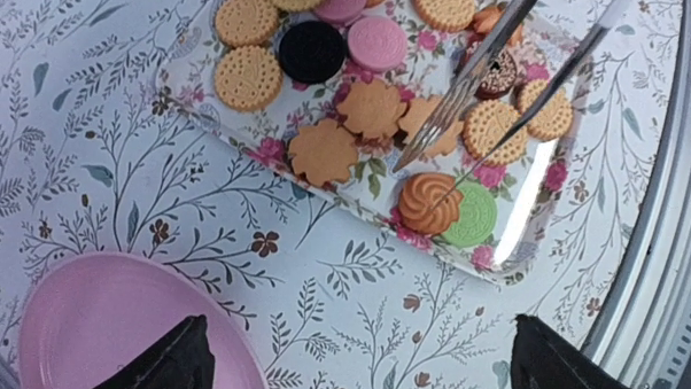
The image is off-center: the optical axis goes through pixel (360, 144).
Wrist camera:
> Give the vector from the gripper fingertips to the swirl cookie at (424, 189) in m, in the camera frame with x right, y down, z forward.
(0.040, -0.023, 0.148)
